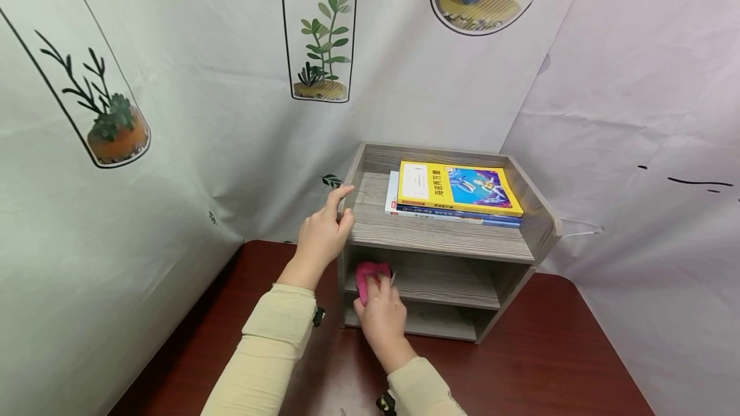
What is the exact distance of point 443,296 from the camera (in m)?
0.518

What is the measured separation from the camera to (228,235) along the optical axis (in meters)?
0.661

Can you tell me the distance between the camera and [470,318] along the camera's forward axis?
0.630m

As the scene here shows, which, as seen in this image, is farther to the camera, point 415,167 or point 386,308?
point 415,167

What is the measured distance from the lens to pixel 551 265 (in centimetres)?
76.2

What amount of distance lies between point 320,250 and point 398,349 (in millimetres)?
206

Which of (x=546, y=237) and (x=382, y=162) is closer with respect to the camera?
(x=546, y=237)

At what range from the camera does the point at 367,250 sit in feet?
1.915

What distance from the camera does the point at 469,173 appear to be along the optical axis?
1.846 feet

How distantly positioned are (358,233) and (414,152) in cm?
24.2

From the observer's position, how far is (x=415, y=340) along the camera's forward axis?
0.594 meters

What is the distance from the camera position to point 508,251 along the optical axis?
427 mm

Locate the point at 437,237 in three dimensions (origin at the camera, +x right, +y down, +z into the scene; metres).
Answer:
(0.102, 0.054, 0.443)

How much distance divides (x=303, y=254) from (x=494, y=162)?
0.445 meters

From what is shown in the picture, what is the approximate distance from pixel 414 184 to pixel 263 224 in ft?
1.618

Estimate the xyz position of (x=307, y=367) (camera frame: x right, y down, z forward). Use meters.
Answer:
(-0.137, 0.354, 0.533)

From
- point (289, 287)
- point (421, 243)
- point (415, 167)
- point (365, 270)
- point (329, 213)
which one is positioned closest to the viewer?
point (289, 287)

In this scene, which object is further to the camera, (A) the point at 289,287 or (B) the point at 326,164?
(B) the point at 326,164

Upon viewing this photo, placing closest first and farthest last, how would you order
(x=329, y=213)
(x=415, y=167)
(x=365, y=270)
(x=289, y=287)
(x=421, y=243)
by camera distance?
(x=289, y=287), (x=329, y=213), (x=421, y=243), (x=365, y=270), (x=415, y=167)

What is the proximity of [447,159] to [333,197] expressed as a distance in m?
0.304

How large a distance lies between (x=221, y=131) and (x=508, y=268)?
2.055 feet

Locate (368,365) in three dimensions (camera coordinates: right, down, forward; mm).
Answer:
(-15, 368, 562)

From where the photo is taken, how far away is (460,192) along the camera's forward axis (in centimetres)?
50.4
